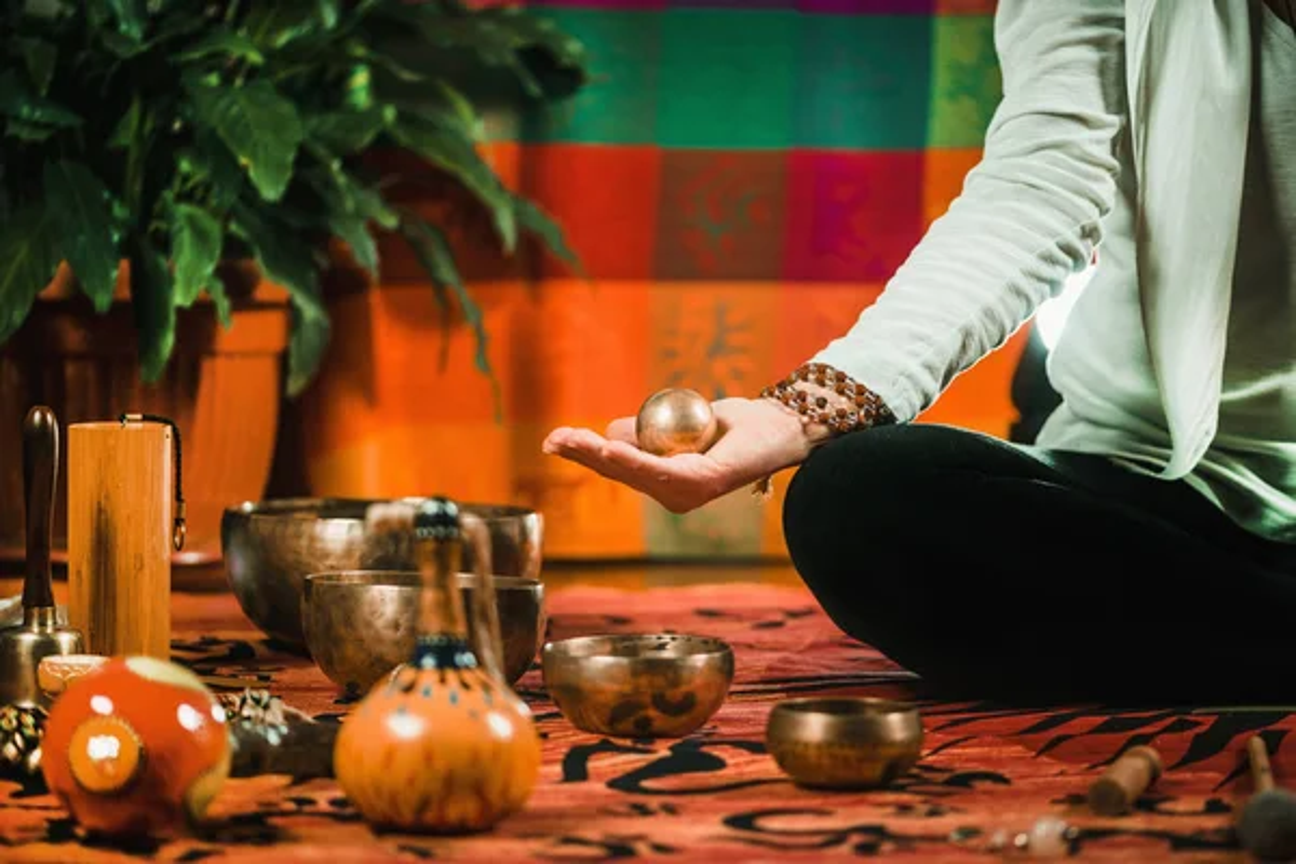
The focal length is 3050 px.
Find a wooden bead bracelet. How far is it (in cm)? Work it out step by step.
Position in the image: (830, 409)
Edge pixels: (765, 387), (895, 417)
Span in pixels = sqrt((895 - 765)^2 + (417 - 387)^2) = 133 px
Real span ≈ 8.5 cm
Distance = focal length * real span / span in pixels = 3050 * 8.5 / 133 = 194.9 cm
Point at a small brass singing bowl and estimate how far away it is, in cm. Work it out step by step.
Position in the image: (392, 623)
Edge pixels: (303, 625), (545, 618)
Span in pixels = sqrt((545 - 303)^2 + (625 - 618)^2) = 242 px
Real span ≈ 15.1 cm
Distance = focal length * real span / span in pixels = 3050 * 15.1 / 242 = 190.3 cm
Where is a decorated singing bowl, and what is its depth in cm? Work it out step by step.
Position in the image: (342, 547)
Edge pixels: (225, 564), (541, 534)
Span in pixels = sqrt((541 - 225)^2 + (564 - 534)^2) = 317 px
Real span ≈ 22.1 cm
Distance = focal length * real span / span in pixels = 3050 * 22.1 / 317 = 212.6 cm
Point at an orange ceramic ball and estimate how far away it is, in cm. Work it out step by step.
Position in the image: (137, 748)
Edge pixels: (44, 770), (225, 726)
Span in pixels = sqrt((225 - 44)^2 + (770 - 726)^2) = 186 px
Real span ≈ 9.6 cm
Distance = focal length * real span / span in pixels = 3050 * 9.6 / 186 = 157.4 cm
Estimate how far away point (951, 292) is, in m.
1.937
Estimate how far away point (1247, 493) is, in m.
1.980
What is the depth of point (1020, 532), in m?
1.944
